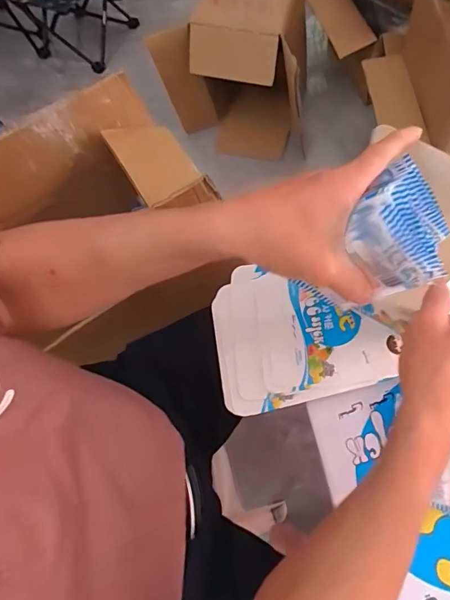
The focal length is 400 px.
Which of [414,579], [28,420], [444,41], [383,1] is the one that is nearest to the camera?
[28,420]

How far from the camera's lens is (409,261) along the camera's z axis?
0.865 ft

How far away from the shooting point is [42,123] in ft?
2.172

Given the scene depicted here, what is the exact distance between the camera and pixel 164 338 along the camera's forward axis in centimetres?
61.0

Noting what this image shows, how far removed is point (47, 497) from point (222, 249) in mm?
192

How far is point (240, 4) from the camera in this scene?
1.074 metres

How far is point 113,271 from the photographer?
0.321 metres

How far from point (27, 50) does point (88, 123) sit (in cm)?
122.5

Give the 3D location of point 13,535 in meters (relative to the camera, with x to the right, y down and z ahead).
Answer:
(-0.106, 0.123, 0.256)

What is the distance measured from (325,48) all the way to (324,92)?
0.580ft

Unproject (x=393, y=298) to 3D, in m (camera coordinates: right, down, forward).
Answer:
(0.172, -0.004, 0.374)

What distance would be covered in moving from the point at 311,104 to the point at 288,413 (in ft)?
4.068

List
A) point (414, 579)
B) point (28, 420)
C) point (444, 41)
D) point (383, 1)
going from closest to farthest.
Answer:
point (28, 420), point (414, 579), point (444, 41), point (383, 1)

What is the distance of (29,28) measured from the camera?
153.0 cm

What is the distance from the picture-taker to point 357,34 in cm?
121.5

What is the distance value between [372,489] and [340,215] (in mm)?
195

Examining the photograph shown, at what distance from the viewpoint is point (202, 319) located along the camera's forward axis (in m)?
0.615

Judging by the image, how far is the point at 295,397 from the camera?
1.440 ft

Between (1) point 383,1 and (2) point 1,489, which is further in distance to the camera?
(1) point 383,1

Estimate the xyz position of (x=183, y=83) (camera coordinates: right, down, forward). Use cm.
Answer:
(-10.7, -65.5, 118.3)

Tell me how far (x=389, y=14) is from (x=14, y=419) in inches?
52.20

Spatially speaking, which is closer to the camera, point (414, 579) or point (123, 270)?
point (123, 270)

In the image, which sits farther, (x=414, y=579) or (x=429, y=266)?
(x=414, y=579)
